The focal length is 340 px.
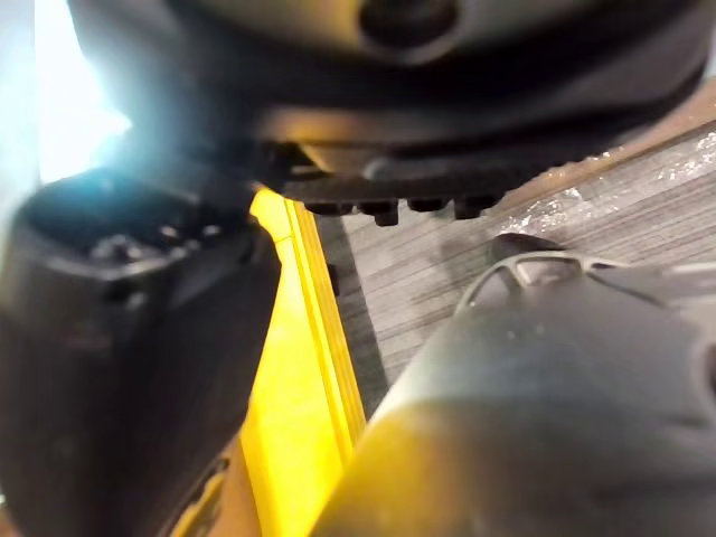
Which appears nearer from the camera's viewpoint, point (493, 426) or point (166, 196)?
point (166, 196)

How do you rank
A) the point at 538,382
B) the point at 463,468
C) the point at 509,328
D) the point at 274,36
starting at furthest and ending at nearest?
1. the point at 509,328
2. the point at 538,382
3. the point at 463,468
4. the point at 274,36

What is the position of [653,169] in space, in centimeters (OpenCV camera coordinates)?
(40.6, -14.9, 48.0)

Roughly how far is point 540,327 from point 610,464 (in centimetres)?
7.9

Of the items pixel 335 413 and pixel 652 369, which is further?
pixel 335 413

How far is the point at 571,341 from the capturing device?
0.375ft

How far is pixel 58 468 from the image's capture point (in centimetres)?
3.5

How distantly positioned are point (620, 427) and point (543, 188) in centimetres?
54.8

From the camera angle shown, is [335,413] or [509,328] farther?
[335,413]

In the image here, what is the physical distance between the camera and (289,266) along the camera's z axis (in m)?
0.516

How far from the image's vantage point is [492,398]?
0.087 metres

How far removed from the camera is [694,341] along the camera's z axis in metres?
0.120

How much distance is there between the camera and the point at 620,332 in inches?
4.60

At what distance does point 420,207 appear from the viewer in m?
0.093

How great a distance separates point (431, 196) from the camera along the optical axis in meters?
0.077

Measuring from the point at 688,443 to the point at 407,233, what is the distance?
1.915 feet

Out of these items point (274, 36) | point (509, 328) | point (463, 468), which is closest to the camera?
point (274, 36)

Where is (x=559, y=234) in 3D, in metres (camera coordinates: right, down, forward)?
(0.299, -0.063, 0.529)

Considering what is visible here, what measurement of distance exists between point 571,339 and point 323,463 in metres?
0.463

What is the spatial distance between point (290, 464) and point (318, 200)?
53.4cm

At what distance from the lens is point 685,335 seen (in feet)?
0.413

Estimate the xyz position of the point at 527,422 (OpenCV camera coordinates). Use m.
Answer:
(0.035, 0.032, 0.075)
